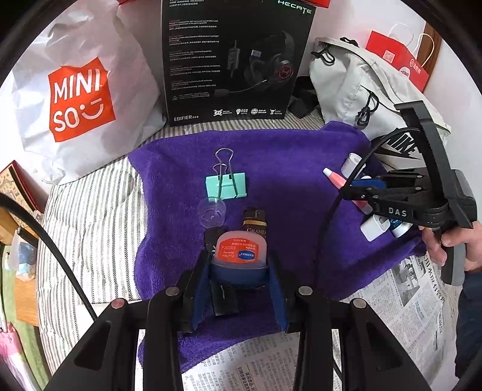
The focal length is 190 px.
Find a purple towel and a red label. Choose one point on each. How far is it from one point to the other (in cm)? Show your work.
Purple towel: at (283, 164), depth ≈ 23.8 cm
Red label: at (236, 250), depth ≈ 10.9 cm
Offset across the image ≈ 10.4 cm
Depth offset = 23.8 - 10.9 = 12.9 cm
Total distance = sqrt(offset across the image^2 + depth offset^2) = sqrt(10.4^2 + 12.9^2) = 16.6 cm
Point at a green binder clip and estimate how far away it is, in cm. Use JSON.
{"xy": [228, 185], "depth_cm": 19.2}
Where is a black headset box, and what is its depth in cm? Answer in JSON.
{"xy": [231, 56], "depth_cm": 19.0}
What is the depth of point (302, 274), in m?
0.16
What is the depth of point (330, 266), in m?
0.17
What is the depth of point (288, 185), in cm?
21.9
